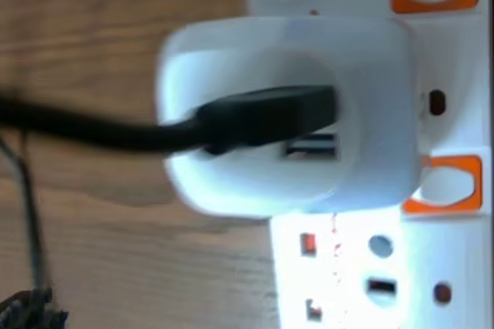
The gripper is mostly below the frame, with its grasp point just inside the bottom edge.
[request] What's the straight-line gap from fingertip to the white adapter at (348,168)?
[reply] About 0.033 metres.
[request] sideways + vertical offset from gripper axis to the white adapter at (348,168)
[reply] Right: 0.015 metres, up: 0.020 metres.
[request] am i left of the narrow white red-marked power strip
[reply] Yep.
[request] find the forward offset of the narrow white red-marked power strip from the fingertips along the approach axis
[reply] About 0.044 metres.
